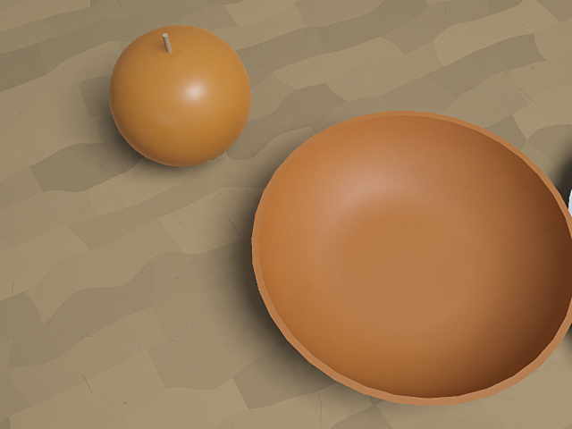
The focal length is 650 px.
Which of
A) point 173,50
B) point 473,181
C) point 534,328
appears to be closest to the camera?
point 534,328

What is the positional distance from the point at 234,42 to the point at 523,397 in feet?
0.821

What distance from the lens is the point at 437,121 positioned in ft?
1.033

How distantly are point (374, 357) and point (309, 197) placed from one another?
0.083m

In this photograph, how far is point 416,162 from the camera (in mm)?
326

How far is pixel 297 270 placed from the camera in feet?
0.987

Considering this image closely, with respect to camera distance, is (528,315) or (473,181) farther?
(473,181)

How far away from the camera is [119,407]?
0.284 metres

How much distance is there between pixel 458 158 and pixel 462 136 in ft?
0.038

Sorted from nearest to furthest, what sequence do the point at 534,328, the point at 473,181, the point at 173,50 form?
1. the point at 534,328
2. the point at 173,50
3. the point at 473,181

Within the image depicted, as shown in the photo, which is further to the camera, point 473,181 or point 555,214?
point 473,181

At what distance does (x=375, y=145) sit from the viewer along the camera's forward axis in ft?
1.061

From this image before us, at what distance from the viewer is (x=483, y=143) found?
311 mm

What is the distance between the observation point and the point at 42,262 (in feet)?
1.047

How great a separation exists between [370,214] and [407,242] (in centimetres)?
2.3

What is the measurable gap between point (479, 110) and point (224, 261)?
0.164 meters

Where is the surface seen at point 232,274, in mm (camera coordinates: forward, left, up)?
(313, 26, -29)

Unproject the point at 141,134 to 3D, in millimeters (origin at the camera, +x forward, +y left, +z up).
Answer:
(303, 68, 38)

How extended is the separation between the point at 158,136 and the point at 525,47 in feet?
0.732

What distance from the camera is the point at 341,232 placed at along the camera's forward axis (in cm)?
31.8

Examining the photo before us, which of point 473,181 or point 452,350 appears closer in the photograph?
point 452,350

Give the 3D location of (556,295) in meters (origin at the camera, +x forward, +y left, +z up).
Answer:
(0.278, -0.116, -0.035)

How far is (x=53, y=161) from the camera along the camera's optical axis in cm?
34.8
